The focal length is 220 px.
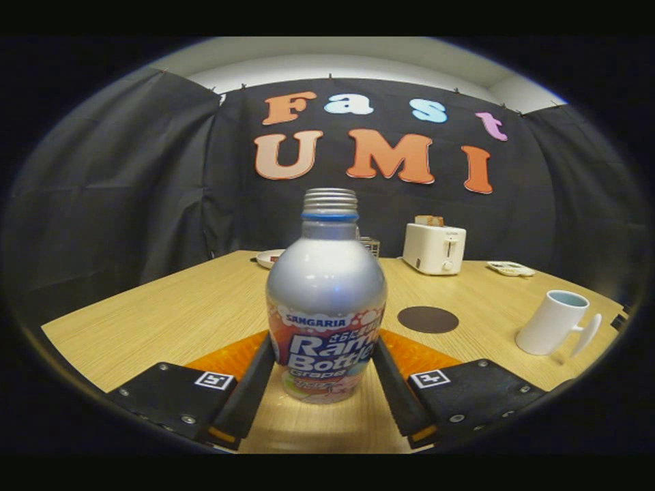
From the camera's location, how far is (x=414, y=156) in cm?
85.0

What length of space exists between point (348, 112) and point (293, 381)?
1098 millimetres

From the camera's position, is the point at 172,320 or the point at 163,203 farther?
the point at 163,203

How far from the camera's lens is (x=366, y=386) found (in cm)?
16.1

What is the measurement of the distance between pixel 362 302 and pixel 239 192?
1065mm

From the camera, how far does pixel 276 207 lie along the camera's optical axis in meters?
0.989

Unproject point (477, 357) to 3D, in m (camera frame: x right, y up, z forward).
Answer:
(0.186, -0.152, 0.191)

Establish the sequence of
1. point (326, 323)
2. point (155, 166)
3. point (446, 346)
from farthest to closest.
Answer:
1. point (155, 166)
2. point (446, 346)
3. point (326, 323)

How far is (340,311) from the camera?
0.314ft

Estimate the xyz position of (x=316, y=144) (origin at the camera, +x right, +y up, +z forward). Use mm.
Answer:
(-45, 521, 905)

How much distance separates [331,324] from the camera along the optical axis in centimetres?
9.7

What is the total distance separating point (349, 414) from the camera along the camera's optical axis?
12.2 cm

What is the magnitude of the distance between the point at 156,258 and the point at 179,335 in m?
0.763

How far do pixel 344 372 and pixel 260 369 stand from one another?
4.9cm

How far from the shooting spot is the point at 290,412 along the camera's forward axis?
122mm

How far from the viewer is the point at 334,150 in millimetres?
899

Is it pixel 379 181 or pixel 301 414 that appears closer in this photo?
pixel 301 414

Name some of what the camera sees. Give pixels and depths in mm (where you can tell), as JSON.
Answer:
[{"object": "coaster", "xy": [428, 319], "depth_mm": 316}, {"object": "cup", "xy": [553, 322]}, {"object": "bottle", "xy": [325, 300], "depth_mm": 95}, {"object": "desk", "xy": [175, 314], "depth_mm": 273}]
